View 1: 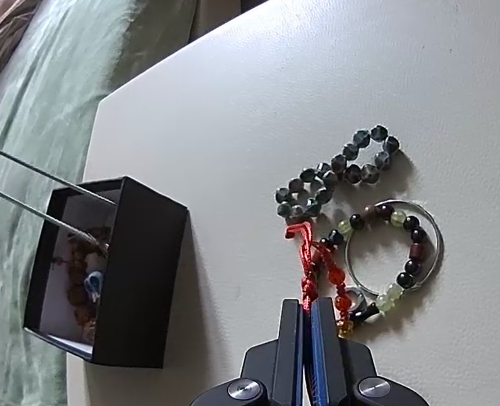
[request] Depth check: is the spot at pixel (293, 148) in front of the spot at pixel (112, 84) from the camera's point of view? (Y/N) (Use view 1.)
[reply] Y
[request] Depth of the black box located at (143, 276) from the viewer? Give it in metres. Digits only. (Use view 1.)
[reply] 0.241
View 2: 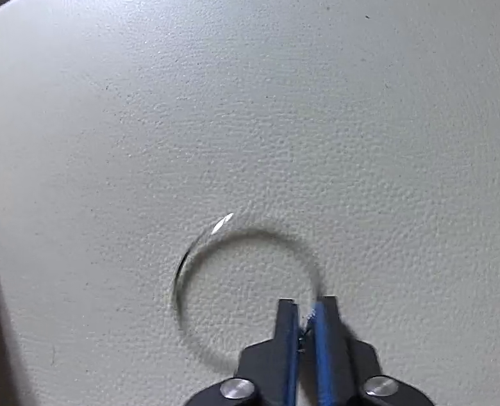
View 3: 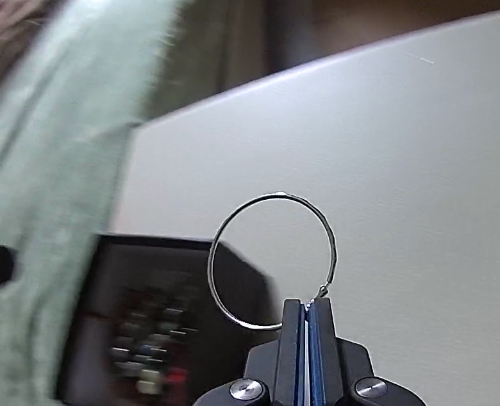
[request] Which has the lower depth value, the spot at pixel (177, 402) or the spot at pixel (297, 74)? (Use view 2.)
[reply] spot at pixel (177, 402)
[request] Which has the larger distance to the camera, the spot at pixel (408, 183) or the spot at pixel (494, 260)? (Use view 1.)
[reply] spot at pixel (408, 183)
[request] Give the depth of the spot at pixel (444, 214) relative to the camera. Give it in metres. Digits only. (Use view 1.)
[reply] 0.174
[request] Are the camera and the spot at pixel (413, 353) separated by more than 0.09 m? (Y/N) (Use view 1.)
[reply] Y
